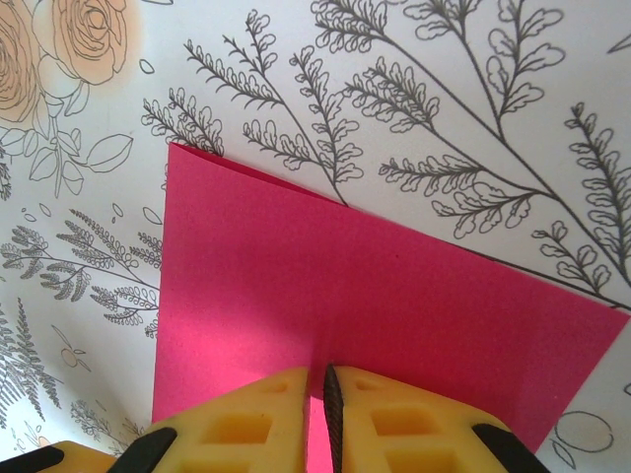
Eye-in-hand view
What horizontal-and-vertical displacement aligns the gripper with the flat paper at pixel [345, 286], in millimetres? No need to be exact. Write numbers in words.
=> right: five millimetres / up: twenty-eight millimetres
